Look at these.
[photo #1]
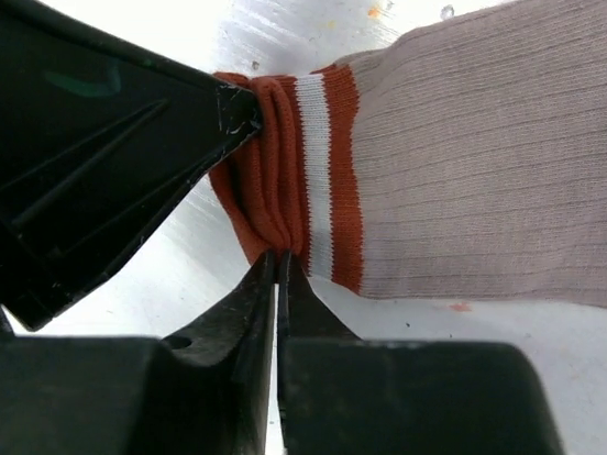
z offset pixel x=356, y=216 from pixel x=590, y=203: 2.7 centimeters
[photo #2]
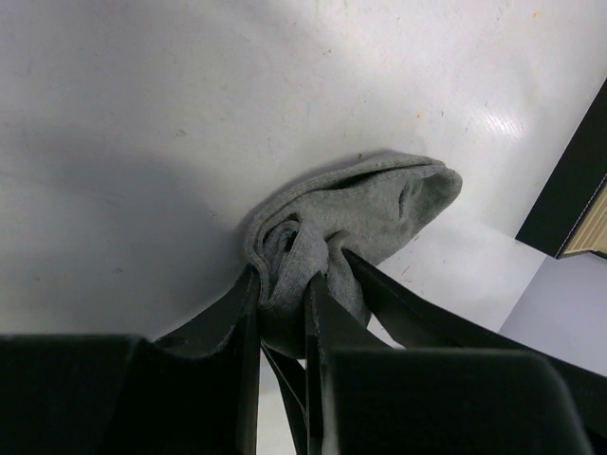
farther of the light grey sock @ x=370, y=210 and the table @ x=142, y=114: the light grey sock
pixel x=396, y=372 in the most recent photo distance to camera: 3.3 centimeters
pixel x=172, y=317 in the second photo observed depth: 14.4 centimeters
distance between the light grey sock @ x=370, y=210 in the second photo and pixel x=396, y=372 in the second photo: 15.4 centimeters
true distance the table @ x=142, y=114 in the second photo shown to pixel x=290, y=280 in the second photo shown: 7.4 centimeters
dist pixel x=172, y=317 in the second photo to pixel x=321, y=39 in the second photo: 11.7 centimeters
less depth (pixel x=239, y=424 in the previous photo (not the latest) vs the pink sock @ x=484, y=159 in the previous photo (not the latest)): pixel x=239, y=424 in the previous photo (not the latest)
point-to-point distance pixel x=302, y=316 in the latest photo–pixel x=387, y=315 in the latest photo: 3.8 centimeters
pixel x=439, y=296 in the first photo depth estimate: 13.4 centimeters
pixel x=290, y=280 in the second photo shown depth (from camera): 13.8 centimeters
